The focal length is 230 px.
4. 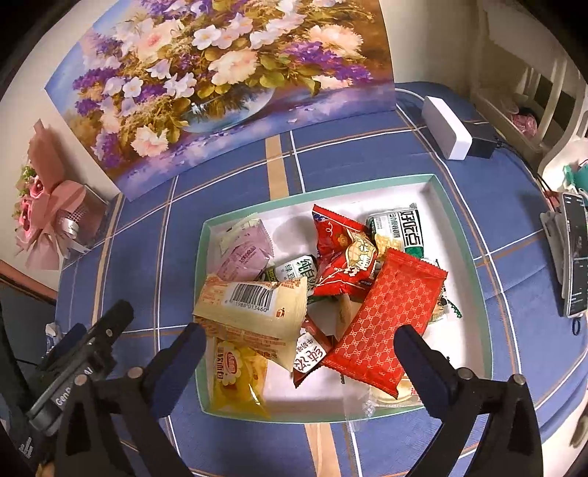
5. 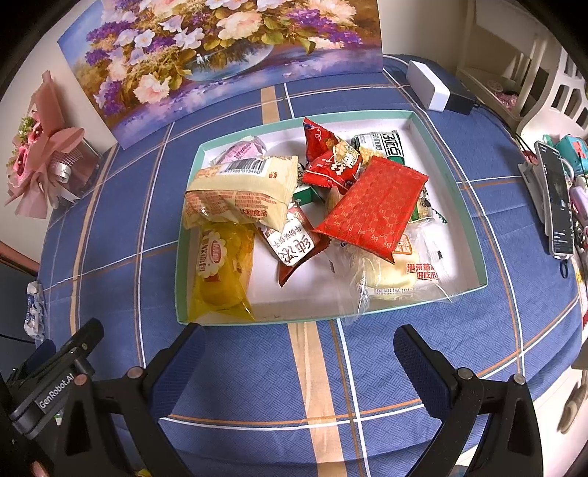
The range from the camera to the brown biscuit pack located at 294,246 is 19.2 centimeters.
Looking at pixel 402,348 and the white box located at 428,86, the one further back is the white box located at 428,86.
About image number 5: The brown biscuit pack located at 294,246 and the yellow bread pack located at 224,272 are 6.2 centimeters apart.
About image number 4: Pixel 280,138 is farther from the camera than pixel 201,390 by 13.9 centimeters.
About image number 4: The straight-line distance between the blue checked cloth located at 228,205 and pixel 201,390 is 24.5 centimeters.
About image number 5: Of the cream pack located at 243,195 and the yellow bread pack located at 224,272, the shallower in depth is the cream pack.
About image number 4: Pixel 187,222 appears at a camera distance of 32.1 centimeters.
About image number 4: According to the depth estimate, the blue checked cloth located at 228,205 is 30.9 centimeters from the camera.
